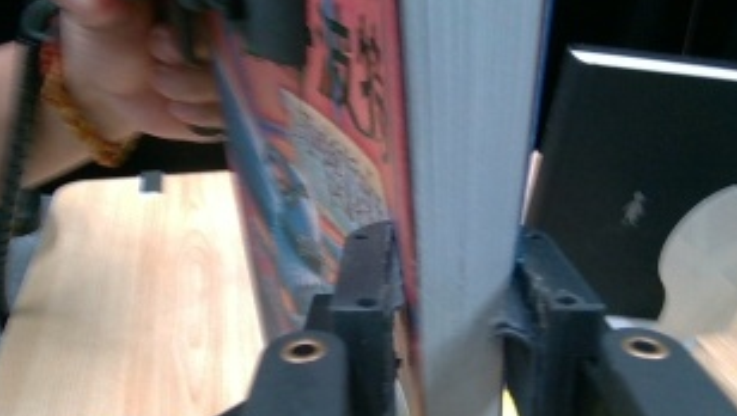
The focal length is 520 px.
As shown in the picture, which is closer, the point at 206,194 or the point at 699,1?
the point at 206,194

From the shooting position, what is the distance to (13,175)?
304mm

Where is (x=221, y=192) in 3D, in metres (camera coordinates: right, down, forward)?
(-0.156, -0.016, 0.565)

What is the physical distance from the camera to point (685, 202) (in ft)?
1.211

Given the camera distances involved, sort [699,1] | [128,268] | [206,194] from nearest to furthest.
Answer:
1. [128,268]
2. [206,194]
3. [699,1]

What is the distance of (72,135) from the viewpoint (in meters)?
0.298

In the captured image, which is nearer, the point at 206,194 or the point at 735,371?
the point at 735,371

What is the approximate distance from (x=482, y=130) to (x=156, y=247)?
1.486 feet

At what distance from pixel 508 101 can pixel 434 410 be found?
0.056 metres

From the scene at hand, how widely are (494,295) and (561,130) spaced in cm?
29.3

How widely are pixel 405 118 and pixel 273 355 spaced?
37mm

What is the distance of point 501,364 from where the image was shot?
93mm

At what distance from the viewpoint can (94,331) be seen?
1.263ft

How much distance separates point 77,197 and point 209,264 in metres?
0.183

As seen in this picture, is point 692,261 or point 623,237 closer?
point 692,261

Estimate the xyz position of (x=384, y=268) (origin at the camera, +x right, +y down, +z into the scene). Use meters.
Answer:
(0.003, 0.010, 0.083)

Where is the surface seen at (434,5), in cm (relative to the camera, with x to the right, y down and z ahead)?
(0.9, -2.6, 6.7)

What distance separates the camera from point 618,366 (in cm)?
6.3

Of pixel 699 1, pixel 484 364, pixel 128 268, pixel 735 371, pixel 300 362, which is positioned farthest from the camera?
pixel 699 1

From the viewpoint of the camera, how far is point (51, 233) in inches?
19.07

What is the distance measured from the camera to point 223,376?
0.357m

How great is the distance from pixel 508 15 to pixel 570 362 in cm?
4.9

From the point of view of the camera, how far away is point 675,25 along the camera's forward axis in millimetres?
1455
